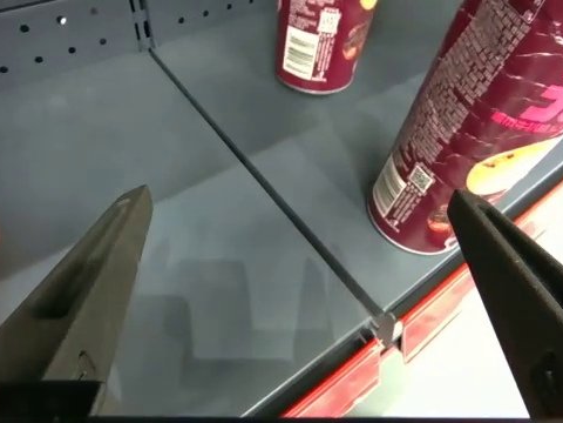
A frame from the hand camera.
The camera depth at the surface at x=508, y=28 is 14.1 cm.
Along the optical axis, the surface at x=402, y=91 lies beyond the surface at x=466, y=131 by 17.0 cm.
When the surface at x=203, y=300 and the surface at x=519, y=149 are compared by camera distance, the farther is the surface at x=203, y=300.
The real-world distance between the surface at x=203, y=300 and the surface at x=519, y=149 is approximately 16.7 cm.
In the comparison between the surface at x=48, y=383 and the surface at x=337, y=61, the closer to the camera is the surface at x=48, y=383.
